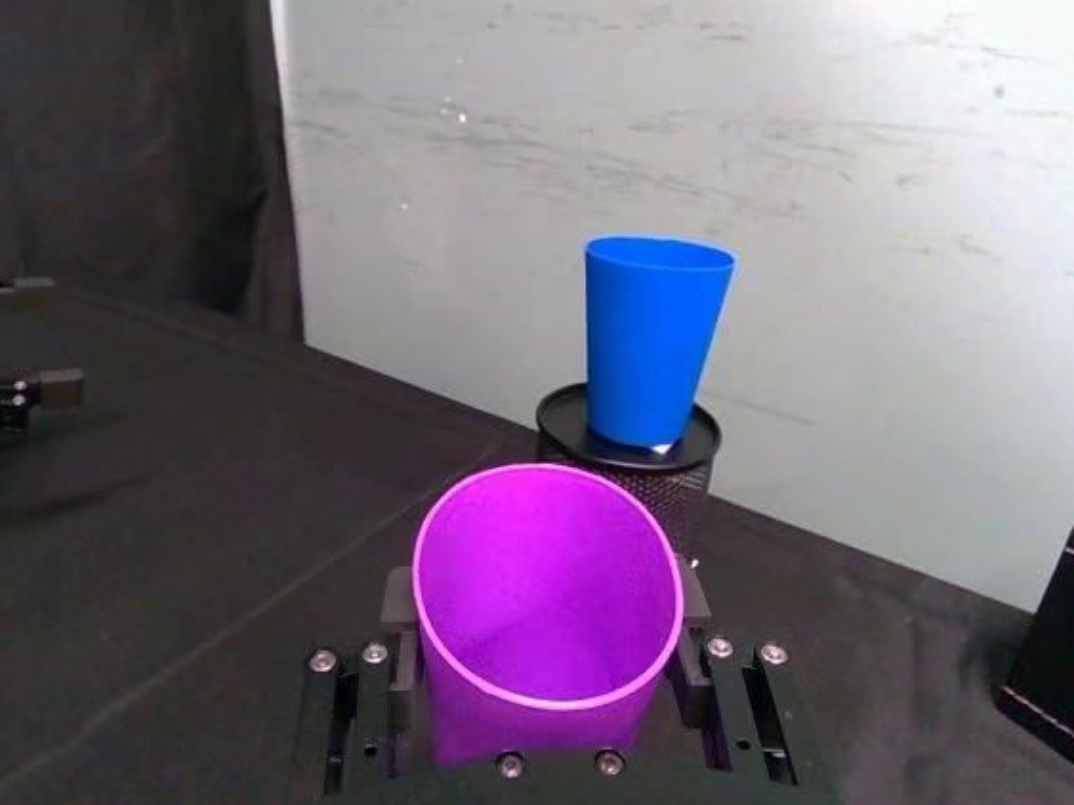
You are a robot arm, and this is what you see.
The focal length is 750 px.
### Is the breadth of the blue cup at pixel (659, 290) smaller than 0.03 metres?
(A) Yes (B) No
B

